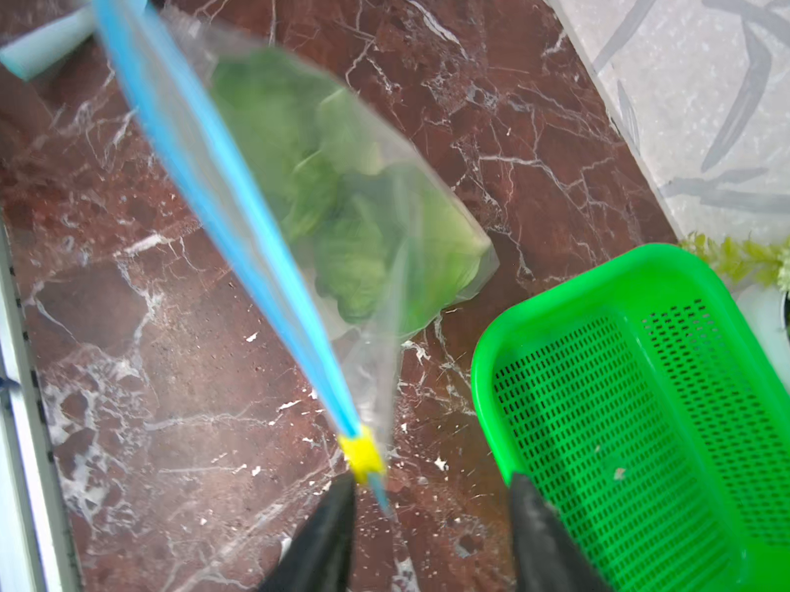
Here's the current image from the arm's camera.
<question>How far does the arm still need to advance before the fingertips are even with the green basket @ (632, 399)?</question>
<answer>about 22.9 centimeters</answer>
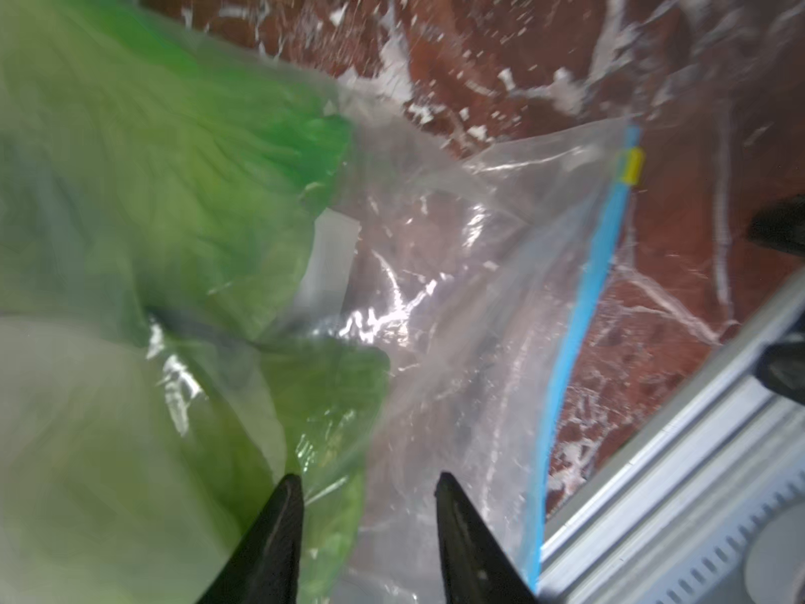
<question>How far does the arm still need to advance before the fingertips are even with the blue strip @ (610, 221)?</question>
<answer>about 12.9 centimeters</answer>
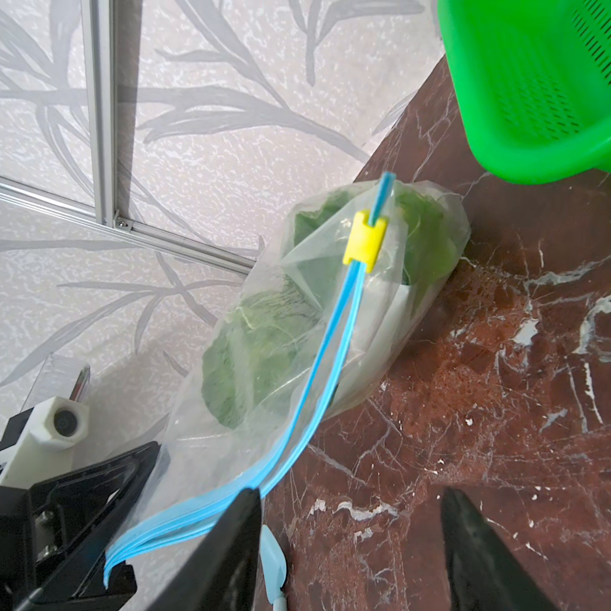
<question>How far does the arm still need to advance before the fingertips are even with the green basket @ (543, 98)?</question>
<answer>about 20.2 centimeters</answer>
